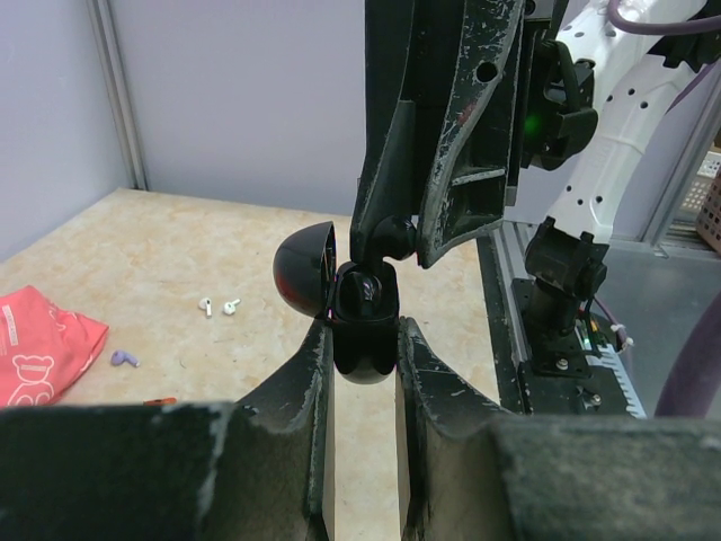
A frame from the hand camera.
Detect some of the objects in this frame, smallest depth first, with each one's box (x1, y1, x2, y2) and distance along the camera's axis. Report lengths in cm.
1. red fabric pouch: [0, 286, 109, 407], 43.2 cm
2. purple earbud: [110, 351, 140, 367], 48.9 cm
3. beige plastic basket: [677, 151, 721, 223], 85.2 cm

